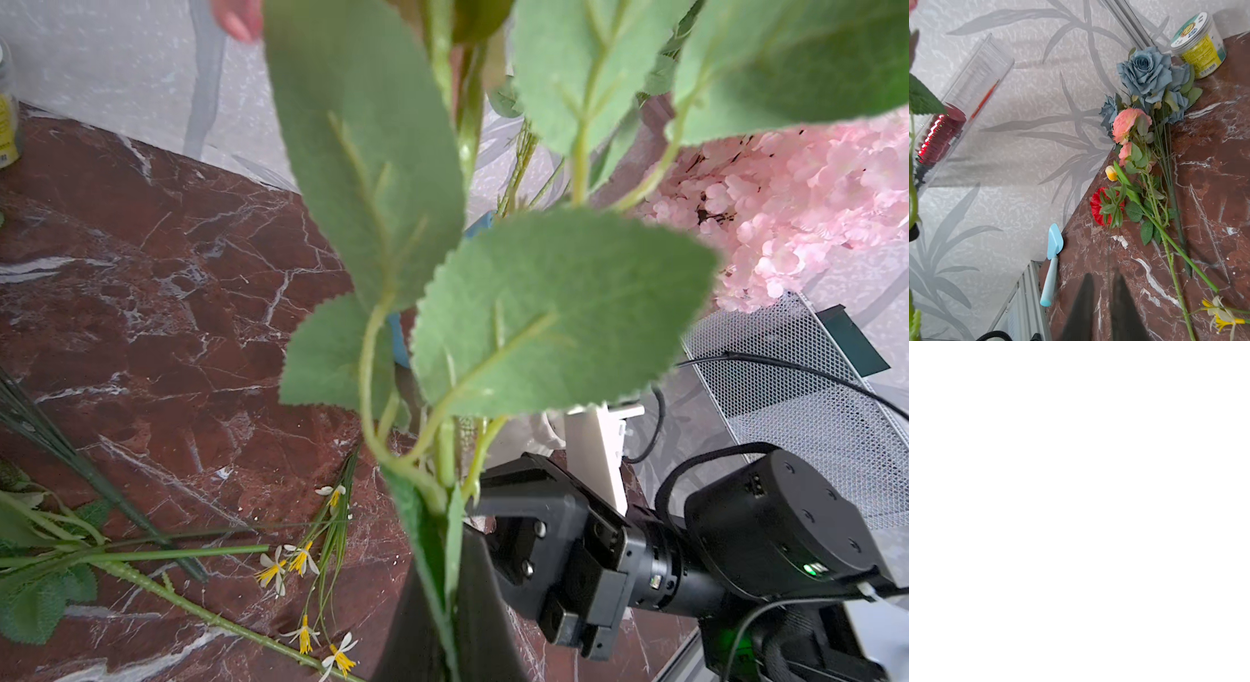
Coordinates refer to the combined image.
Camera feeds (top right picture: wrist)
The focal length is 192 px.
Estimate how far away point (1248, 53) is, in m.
0.361
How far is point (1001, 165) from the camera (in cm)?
51.7
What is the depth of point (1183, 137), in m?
0.383
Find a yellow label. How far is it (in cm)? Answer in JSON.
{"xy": [1199, 47], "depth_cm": 37.6}
